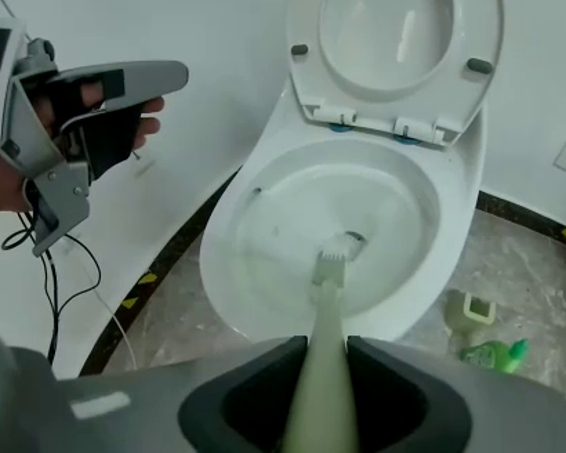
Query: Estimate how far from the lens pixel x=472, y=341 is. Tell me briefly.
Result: Approximately 38.1 cm.
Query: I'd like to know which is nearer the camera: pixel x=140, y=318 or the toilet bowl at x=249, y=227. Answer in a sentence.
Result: The toilet bowl at x=249, y=227 is nearer.
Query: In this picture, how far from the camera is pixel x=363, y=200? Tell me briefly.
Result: Approximately 42.8 cm.
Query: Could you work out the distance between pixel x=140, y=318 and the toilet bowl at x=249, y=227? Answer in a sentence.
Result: It comes to 69.2 cm.
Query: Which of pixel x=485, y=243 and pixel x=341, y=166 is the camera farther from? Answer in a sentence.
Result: Pixel x=485, y=243 is deeper.
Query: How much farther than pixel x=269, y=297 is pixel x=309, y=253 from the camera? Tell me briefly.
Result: Close to 12.8 cm.
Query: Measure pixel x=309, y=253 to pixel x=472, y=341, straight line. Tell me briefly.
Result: About 53.6 cm, straight-line.
